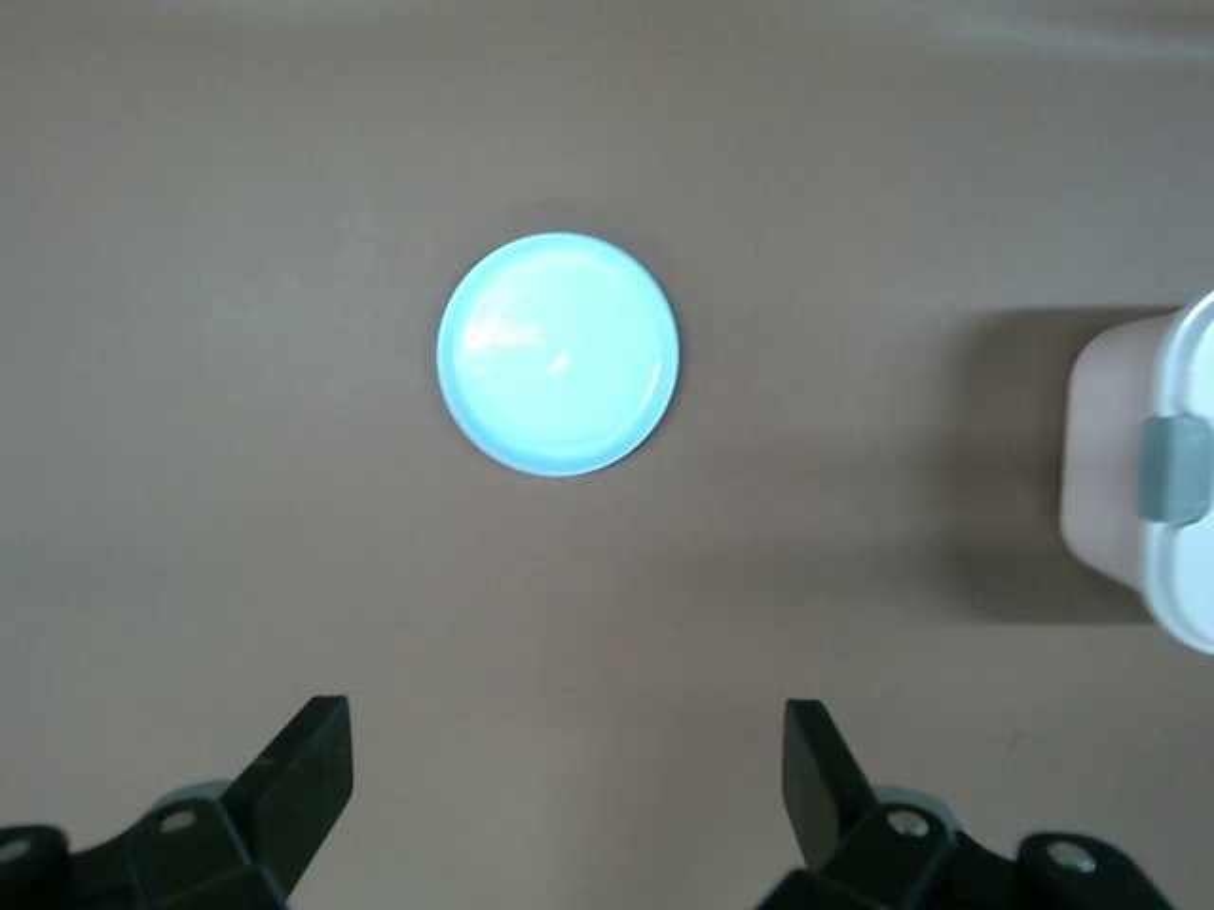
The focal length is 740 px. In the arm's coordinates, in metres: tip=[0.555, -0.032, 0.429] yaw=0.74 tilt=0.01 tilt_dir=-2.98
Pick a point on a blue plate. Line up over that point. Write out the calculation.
Blue plate: at (558, 336)
Spot straight below the gripper: (607, 496)
Gap right in the picture: about -0.036 m
Gap up in the picture: about 0.129 m
Picture right, in the arm's axes = (cos(yaw), sin(yaw)) = (cos(0.74), sin(0.74)) = (0.738, 0.674)
Picture up, in the arm's axes = (-sin(yaw), cos(yaw)) = (-0.674, 0.738)
Move = gap right * picture right + gap up * picture up = -0.036 * (0.738, 0.674) + 0.129 * (-0.674, 0.738) = (-0.114, 0.071) m
New position = tip + move = (0.555, -0.032) + (-0.114, 0.071) = (0.441, 0.039) m
Distance to move = sqrt((-0.114)^2 + 0.071^2) = 0.134 m
Already lined up (within 0.02 m)? 0.134 >= 0.02, so no
